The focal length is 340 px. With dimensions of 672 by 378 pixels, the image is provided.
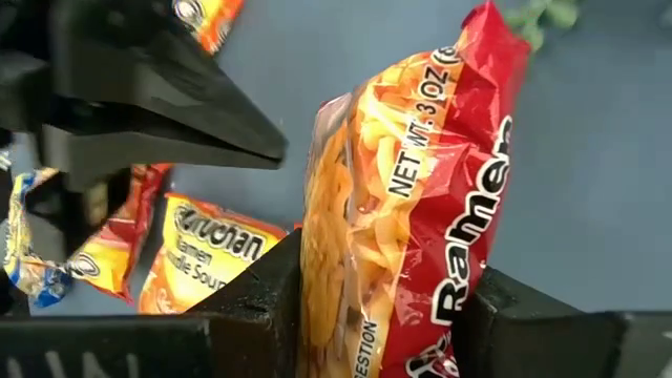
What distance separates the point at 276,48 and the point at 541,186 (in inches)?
6.98

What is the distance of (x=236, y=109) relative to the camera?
137 millimetres

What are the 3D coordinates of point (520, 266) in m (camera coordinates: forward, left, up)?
(0.149, -0.082, -0.034)

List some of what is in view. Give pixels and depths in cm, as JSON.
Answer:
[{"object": "red Maruchan packet", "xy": [421, 180], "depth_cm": 6.6}]

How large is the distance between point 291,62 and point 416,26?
8.3 centimetres

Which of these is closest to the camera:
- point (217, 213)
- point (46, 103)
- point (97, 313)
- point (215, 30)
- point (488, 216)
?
point (488, 216)

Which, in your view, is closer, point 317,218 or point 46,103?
point 317,218

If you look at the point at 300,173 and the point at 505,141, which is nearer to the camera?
the point at 505,141

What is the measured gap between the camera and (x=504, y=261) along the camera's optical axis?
15.2 centimetres

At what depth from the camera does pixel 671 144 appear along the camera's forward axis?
0.411 feet

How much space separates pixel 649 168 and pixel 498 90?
106mm

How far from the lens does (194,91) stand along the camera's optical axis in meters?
0.130

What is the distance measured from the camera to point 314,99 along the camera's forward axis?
0.212 meters

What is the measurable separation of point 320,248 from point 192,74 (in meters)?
0.094

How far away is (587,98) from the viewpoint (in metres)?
0.139

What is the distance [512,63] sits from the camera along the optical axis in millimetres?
71

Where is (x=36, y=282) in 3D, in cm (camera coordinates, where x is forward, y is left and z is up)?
(32.5, 27.8, -9.1)

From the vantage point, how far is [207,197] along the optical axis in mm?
259
